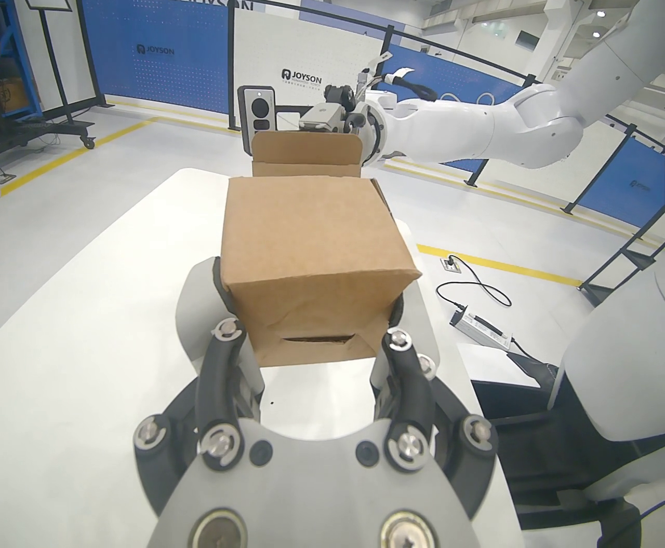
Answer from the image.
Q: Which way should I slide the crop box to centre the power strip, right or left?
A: Right
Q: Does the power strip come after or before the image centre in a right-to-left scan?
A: Before
